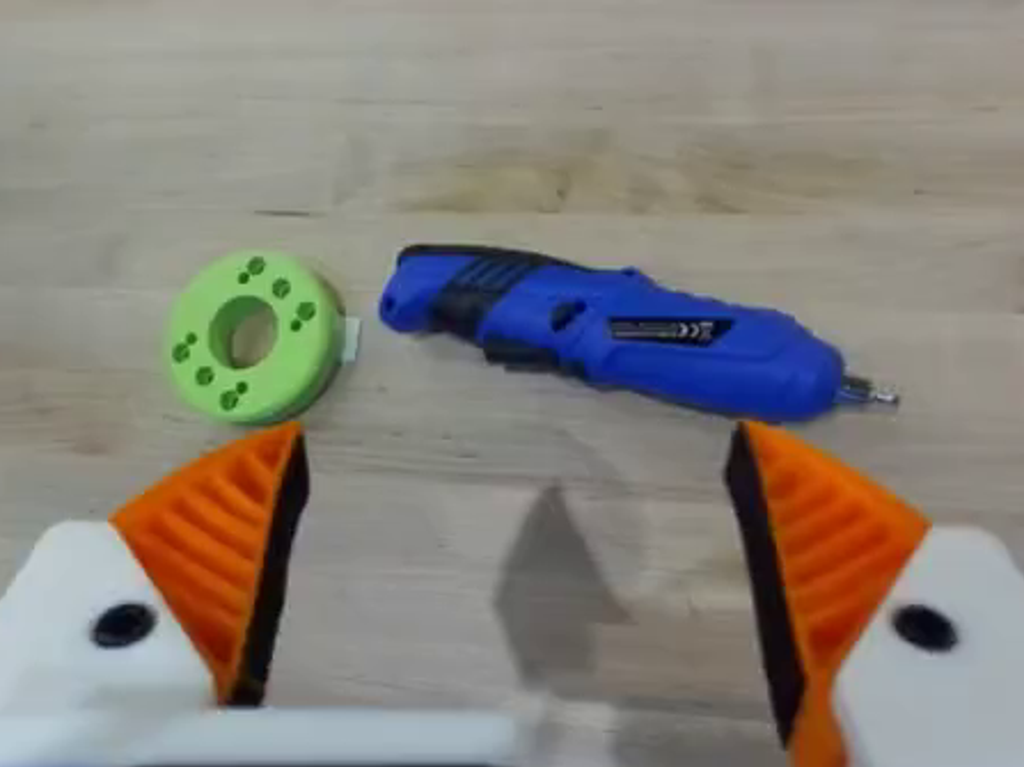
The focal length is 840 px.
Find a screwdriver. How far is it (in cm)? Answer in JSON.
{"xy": [619, 344], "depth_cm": 35.2}
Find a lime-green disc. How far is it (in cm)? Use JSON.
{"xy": [248, 339], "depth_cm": 43.1}
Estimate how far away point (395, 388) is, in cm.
41.4
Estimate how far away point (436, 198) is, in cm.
43.1
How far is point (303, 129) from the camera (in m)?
0.457
